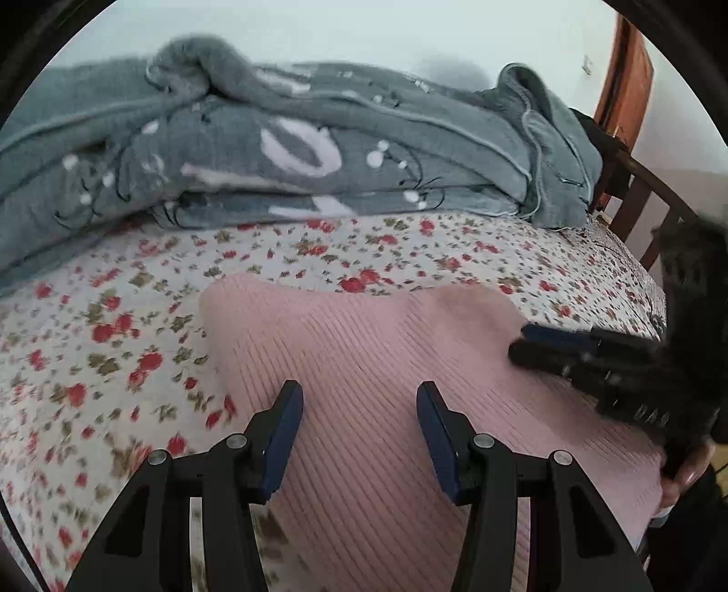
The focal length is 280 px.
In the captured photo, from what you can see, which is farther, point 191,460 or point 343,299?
point 343,299

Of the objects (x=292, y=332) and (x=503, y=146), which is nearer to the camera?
(x=292, y=332)

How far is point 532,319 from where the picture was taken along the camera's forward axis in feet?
0.851

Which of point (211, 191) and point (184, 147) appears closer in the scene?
point (184, 147)

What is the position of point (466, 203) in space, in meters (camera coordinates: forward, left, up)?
(0.404, -0.172, 0.183)

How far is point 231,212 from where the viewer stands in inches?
10.58

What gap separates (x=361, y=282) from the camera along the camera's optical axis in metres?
0.258

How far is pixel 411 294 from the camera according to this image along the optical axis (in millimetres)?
197

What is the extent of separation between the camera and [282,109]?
0.242 m

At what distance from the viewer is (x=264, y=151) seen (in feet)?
0.772

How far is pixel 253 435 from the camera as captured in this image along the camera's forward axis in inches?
3.21

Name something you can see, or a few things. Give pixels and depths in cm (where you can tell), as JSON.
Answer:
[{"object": "pink ribbed knit garment", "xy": [365, 328], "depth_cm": 16.5}, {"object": "crumpled grey blanket", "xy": [296, 149], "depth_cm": 25.3}, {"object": "wooden bed rail", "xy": [637, 200]}, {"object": "flowered sheet", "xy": [113, 328]}]

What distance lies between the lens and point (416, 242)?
0.323 m

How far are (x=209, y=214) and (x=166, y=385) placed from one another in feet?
0.647

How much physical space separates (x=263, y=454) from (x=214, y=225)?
10.76 inches

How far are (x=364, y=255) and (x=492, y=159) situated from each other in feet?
0.953

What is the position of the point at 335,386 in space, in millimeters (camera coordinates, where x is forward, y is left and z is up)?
(130, 11, -34)

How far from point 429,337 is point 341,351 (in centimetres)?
5.6
